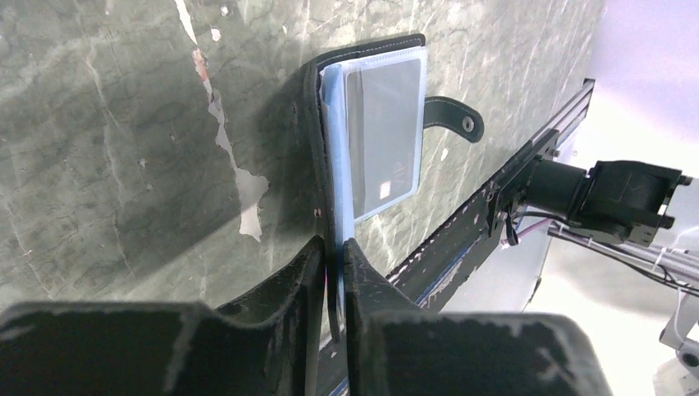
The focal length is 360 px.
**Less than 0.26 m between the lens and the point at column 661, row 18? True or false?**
false

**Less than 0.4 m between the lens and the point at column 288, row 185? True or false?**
true

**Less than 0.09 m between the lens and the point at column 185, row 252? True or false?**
false

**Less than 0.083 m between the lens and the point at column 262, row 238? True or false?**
false

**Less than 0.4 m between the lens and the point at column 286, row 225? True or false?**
true

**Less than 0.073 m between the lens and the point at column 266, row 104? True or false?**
false

